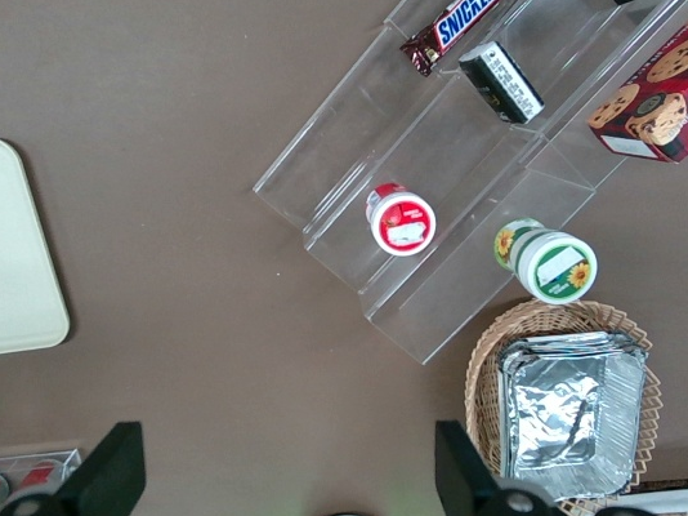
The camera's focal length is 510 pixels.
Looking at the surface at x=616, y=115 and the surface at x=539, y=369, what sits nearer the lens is the surface at x=616, y=115.
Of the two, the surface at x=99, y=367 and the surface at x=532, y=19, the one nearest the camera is the surface at x=532, y=19.
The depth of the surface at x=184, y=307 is 63 cm.
